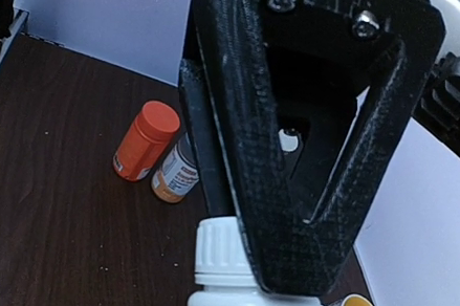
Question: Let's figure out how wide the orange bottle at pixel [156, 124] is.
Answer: 50 millimetres, roughly.

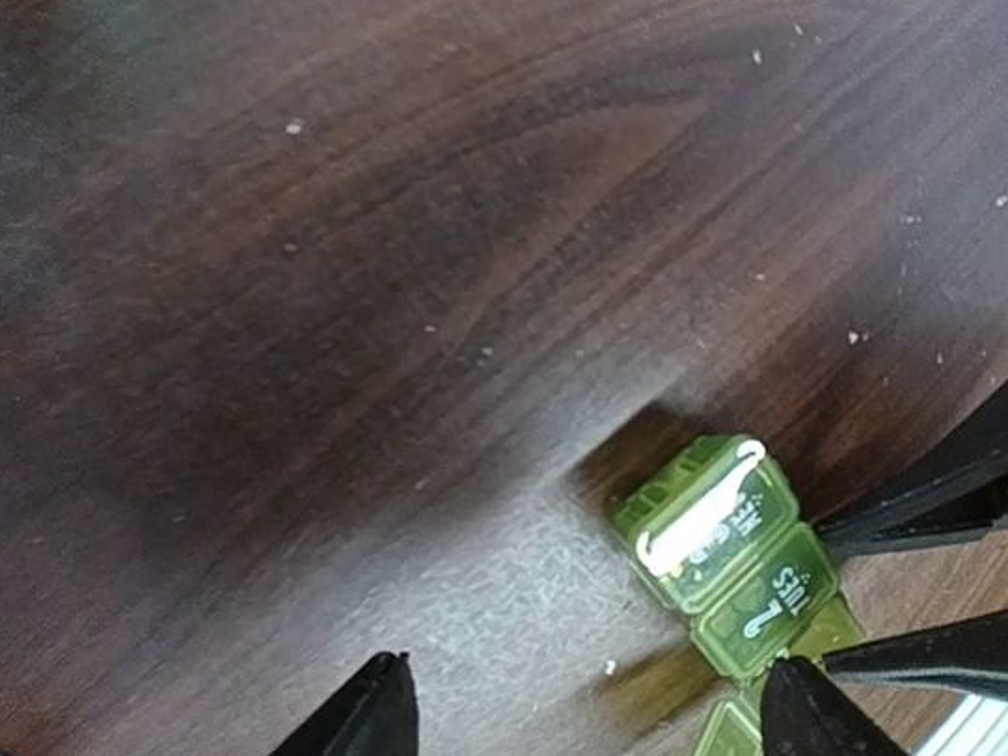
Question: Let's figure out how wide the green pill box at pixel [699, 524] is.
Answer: 42 millimetres, roughly.

